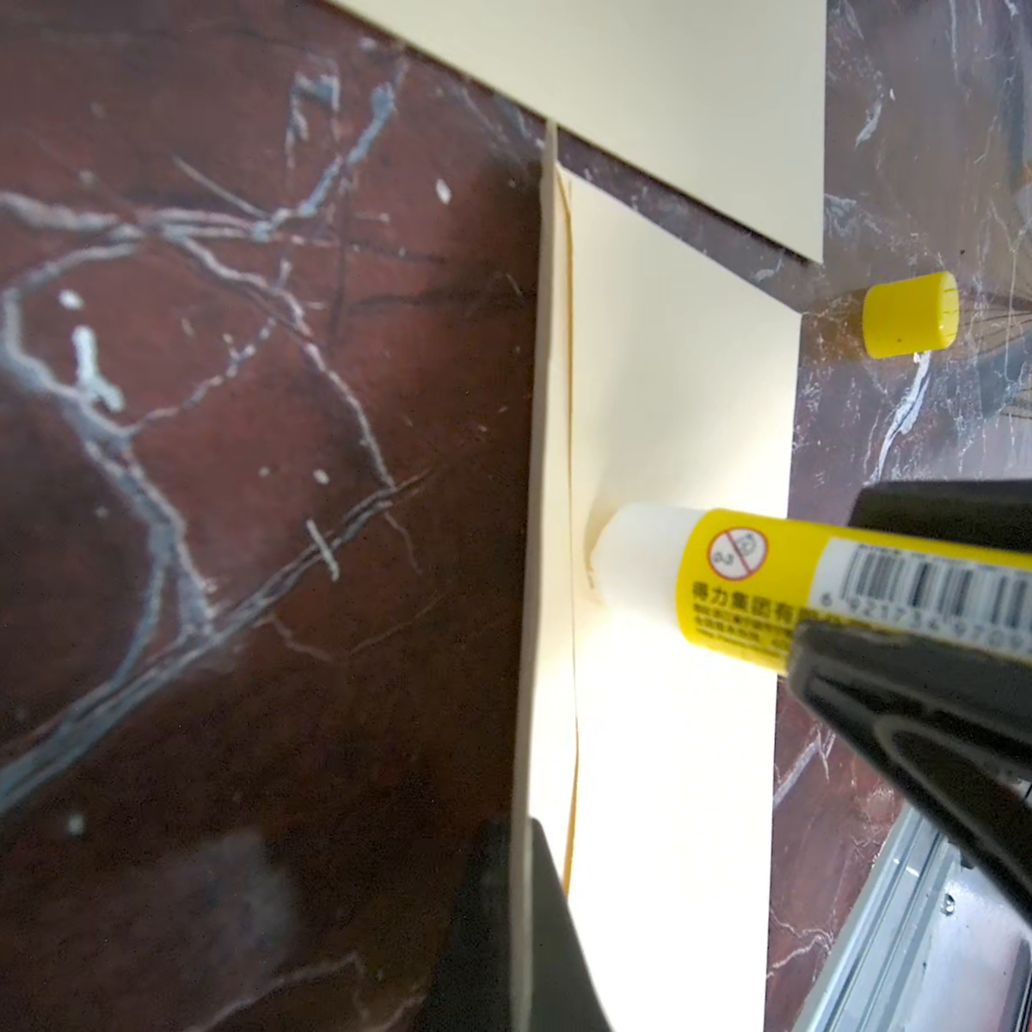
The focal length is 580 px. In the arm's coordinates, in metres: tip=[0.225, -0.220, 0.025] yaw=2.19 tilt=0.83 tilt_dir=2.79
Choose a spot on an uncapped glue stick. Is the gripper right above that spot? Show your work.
Uncapped glue stick: at (933, 594)
Spot straight below the gripper: (461, 810)
Error right in the picture ≈ 0.034 m
Error up in the picture ≈ 0.041 m
Picture right, in the arm's axes = (cos(yaw), sin(yaw)) = (cos(2.19), sin(2.19)) = (-0.580, 0.814)
Picture up, in the arm's axes = (-sin(yaw), cos(yaw)) = (-0.814, -0.580)
Move = error right · picture right + error up · picture up = 0.034 · (-0.580, 0.814) + 0.041 · (-0.814, -0.580) = (-0.053, 0.004) m
New position = tip + move = (0.225, -0.220) + (-0.053, 0.004) = (0.172, -0.216) m
Distance to move = √((-0.053)² + 0.004²) = 0.053 m
Lined up (within 0.02 m)? 0.053 ≥ 0.02, so no
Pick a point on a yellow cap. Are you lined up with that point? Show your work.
Yellow cap: at (909, 315)
Spot straight below the gripper: (461, 810)
Error right in the picture ≈ 0.188 m
Error up in the picture ≈ 0.113 m
Picture right, in the arm's axes = (cos(yaw), sin(yaw)) = (cos(2.19), sin(2.19)) = (-0.580, 0.814)
Picture up, in the arm's axes = (-sin(yaw), cos(yaw)) = (-0.814, -0.580)
Move = error right · picture right + error up · picture up = 0.188 · (-0.580, 0.814) + 0.113 · (-0.814, -0.580) = (-0.201, 0.087) m
New position = tip + move = (0.225, -0.220) + (-0.201, 0.087) = (0.024, -0.133) m
Distance to move = √((-0.201)² + 0.087²) = 0.219 m
Lined up (within 0.02 m)? 0.219 ≥ 0.02, so no
